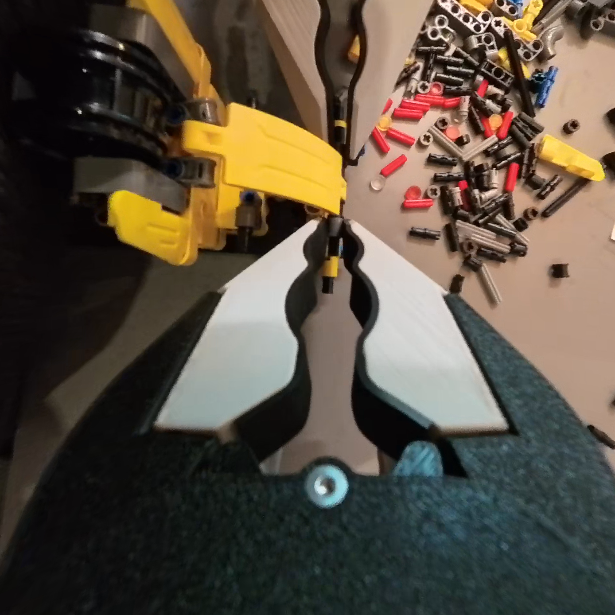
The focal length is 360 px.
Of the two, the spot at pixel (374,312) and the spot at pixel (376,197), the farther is the spot at pixel (376,197).
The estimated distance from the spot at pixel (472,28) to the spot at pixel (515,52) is 0.027 metres.
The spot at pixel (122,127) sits 0.076 metres from the camera.
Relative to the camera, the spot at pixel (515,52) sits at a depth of 0.169 metres.
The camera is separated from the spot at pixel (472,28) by 0.171 metres.
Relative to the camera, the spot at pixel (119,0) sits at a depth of 0.109 metres.
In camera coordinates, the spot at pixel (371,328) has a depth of 0.088 metres.
